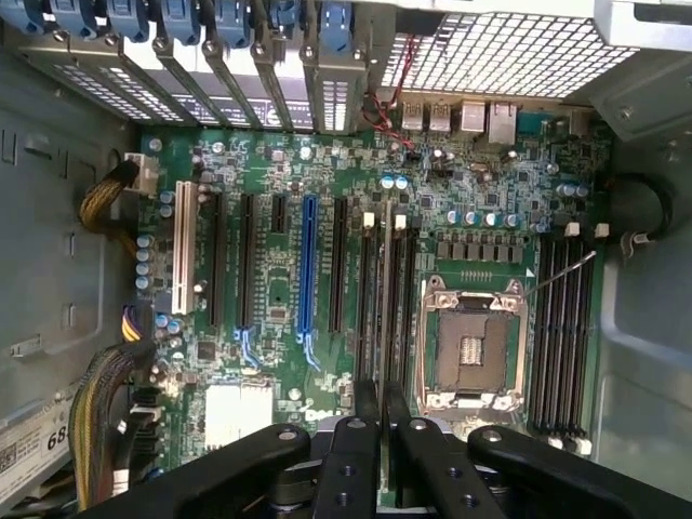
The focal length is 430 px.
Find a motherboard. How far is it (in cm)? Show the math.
Position in the image: (310, 264)
Edges: (137, 299), (599, 279)
Span in the image = sqrt((599 - 137)^2 + (299 - 279)^2) = 462 px
Actual span: about 32.0 cm
Depth = focal length * actual span / span in the image = 430 * 32.0 / 462 = 29.8 cm
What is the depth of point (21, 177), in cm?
18.8
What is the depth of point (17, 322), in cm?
19.1
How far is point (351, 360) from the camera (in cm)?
29.5
